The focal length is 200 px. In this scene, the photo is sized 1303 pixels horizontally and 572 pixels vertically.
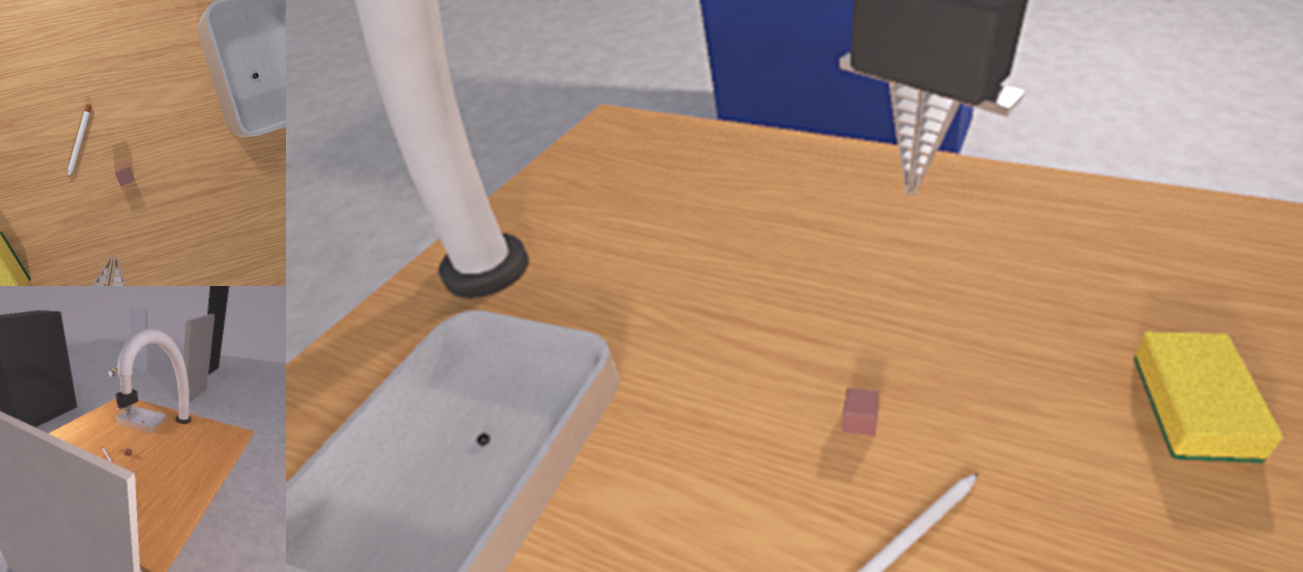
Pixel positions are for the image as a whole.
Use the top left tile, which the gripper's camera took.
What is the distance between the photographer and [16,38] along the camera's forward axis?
0.357 m

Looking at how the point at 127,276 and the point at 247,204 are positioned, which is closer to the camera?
the point at 127,276

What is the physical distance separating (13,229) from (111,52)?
36.7 centimetres

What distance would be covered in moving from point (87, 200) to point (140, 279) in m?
0.178

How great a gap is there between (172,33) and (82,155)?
0.939 ft

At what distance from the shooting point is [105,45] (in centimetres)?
37.4

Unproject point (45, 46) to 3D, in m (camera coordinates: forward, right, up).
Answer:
(0.362, -0.177, 0.175)

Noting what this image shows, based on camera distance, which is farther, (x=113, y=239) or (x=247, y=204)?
(x=247, y=204)

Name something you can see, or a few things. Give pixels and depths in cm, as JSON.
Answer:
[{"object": "pen", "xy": [79, 139], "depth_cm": 35.8}, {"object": "nut", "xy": [256, 74], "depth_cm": 40.0}, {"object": "tray", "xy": [265, 52], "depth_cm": 40.4}, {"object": "cube", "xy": [125, 176], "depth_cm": 35.0}]

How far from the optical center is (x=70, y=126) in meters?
0.367

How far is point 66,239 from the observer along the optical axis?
0.365m

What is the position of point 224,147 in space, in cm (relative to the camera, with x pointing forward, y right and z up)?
(39.8, 15.8, -0.9)

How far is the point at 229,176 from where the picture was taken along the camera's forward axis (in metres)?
0.399

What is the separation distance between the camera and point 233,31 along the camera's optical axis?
39.7 centimetres

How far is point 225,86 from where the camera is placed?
36.0cm

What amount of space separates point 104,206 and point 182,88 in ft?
0.873

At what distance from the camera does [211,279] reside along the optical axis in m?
0.394
